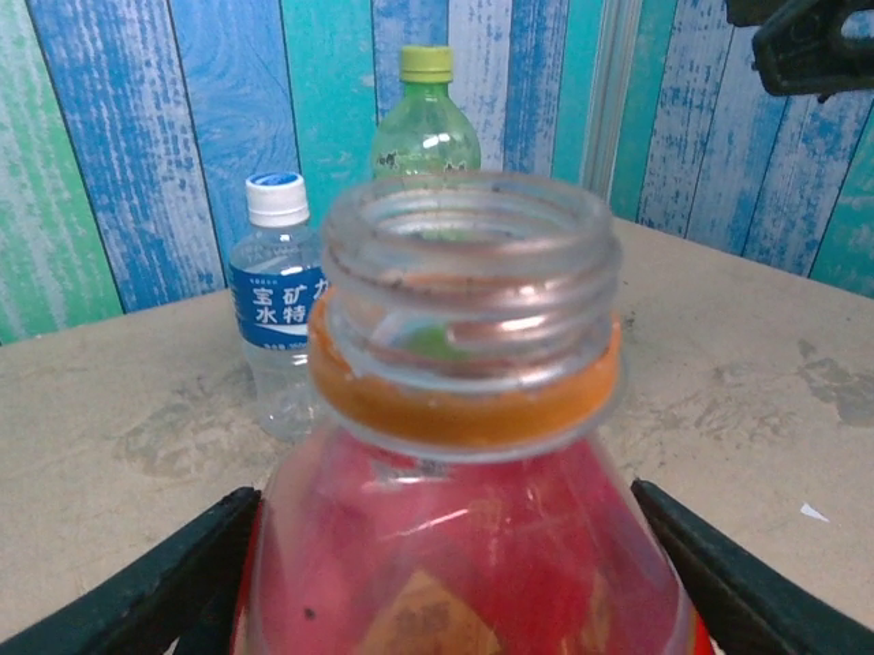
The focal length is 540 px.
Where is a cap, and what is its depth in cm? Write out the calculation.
Location: (275, 194)
Edge pixels: (247, 203), (307, 196)
Span in pixels = √((307 − 247)² + (203 − 196)²) = 60 px
Real span ≈ 3.0 cm
Distance from the camera = focal length × real span ÷ span in pixels = 540 × 3.0 ÷ 60 = 27.0 cm
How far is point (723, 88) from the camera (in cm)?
64.3
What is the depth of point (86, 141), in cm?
42.8
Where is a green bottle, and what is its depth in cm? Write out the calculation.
Location: (426, 135)
Edge pixels: (416, 47), (427, 172)
Span in pixels = √((427 − 416)² + (172 − 47)²) = 125 px
Real span ≈ 6.6 cm
Distance from the camera = focal length × real span ÷ span in pixels = 540 × 6.6 ÷ 125 = 28.5 cm
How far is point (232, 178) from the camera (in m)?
0.51
